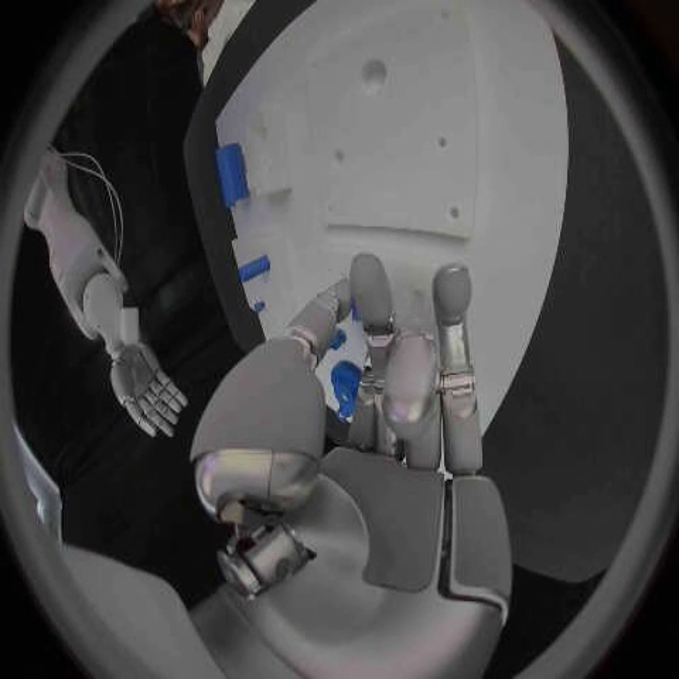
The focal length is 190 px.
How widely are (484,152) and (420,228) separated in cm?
4.8

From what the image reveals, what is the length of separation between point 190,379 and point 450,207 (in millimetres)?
1360

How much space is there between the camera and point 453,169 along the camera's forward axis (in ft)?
0.229

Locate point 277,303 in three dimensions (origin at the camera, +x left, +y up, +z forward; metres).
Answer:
(0.083, 0.038, 0.245)

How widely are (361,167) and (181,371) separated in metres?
1.446

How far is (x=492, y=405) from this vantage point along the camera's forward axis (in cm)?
12.0

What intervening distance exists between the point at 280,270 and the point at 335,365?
10.7cm

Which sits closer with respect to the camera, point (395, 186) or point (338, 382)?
point (395, 186)

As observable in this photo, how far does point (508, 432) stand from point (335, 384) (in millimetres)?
182

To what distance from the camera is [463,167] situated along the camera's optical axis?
0.217 feet

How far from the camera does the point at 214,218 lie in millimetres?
335

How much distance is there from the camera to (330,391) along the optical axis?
284 mm

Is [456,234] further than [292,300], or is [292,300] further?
[292,300]

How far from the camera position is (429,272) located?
0.109 m

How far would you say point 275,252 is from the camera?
0.198 m

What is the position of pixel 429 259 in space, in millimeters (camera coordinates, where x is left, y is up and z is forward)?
(-53, 39, 106)

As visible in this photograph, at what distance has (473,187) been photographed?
0.221ft

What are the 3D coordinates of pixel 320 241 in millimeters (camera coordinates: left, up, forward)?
(19, 69, 160)

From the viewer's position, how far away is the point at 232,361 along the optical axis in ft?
3.571

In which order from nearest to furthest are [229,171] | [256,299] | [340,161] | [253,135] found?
[340,161], [253,135], [229,171], [256,299]

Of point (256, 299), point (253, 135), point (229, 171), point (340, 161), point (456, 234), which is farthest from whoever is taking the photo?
point (256, 299)

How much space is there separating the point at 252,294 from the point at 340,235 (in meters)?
0.210

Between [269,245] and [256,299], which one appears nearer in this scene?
[269,245]
